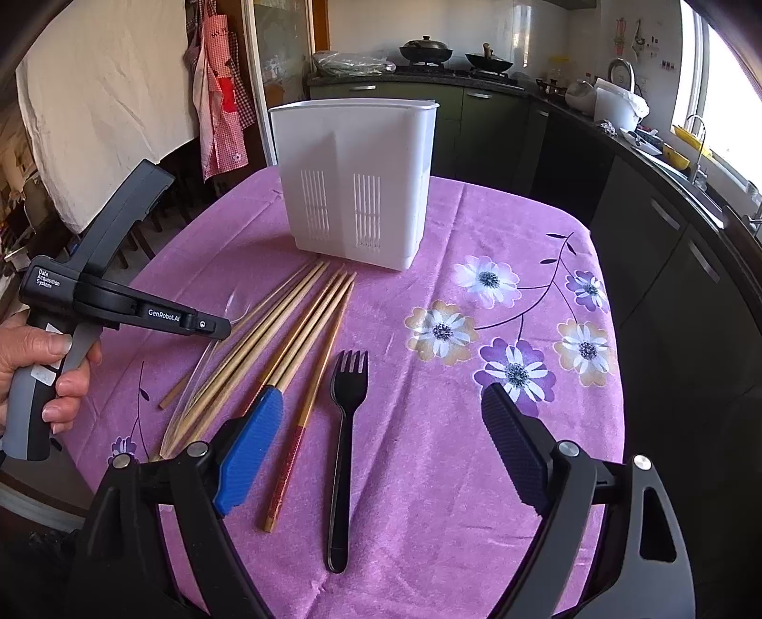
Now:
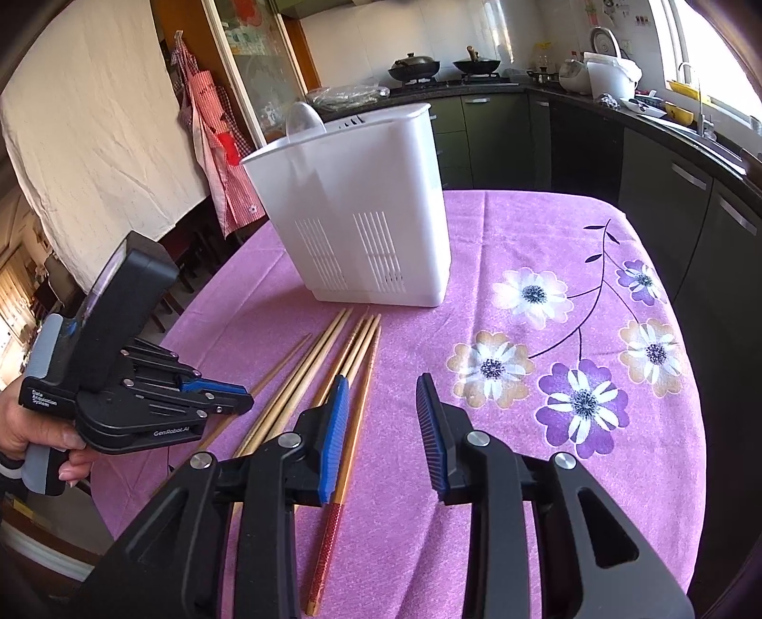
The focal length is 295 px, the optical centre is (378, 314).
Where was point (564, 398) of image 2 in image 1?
[499, 367]
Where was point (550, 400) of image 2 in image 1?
[488, 366]
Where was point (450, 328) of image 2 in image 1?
[411, 293]
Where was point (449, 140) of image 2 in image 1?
[441, 126]
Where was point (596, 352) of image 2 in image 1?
[533, 336]
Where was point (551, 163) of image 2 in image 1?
[536, 169]
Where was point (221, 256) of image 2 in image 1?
[195, 199]
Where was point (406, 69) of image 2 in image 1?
[417, 50]
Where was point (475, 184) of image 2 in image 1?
[456, 172]
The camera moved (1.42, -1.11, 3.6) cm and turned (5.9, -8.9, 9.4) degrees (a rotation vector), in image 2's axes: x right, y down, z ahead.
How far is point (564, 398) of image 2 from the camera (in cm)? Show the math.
Same point in image 1: (499, 367)
Lens distortion: too large to triangulate
Estimated depth ≈ 16.1 cm
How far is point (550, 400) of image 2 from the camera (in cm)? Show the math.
Same point in image 1: (488, 366)
Lens distortion: too large to triangulate
Estimated depth ≈ 16.4 cm
